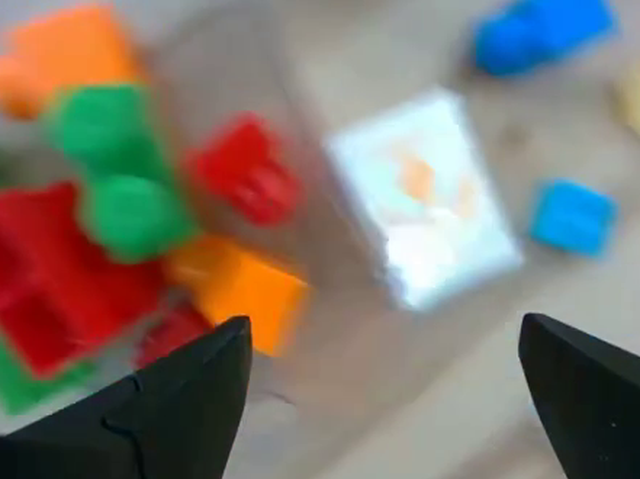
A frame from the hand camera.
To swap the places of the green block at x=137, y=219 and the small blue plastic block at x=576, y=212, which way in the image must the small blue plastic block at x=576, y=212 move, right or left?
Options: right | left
left
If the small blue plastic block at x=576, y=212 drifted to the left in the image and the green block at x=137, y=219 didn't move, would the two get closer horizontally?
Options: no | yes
yes
